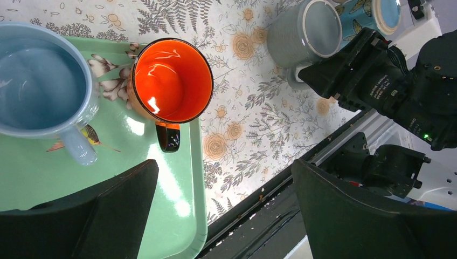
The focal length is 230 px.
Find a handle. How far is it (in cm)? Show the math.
Position in the image: (80, 148)
Opposite edges: (67, 130), (90, 164)
Size in the image = √((90 − 67)² + (164 − 130)²) = 41 px
True size ≈ 3.7 cm
Depth = focal length × true size ÷ size in the image = 230 × 3.7 ÷ 41 = 20.8 cm
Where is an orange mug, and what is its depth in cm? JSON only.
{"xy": [170, 84], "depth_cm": 32.0}
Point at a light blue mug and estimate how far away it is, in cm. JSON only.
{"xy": [48, 93], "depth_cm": 25.6}
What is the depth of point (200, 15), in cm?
34.8
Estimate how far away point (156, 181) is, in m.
0.145
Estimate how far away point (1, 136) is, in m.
0.241
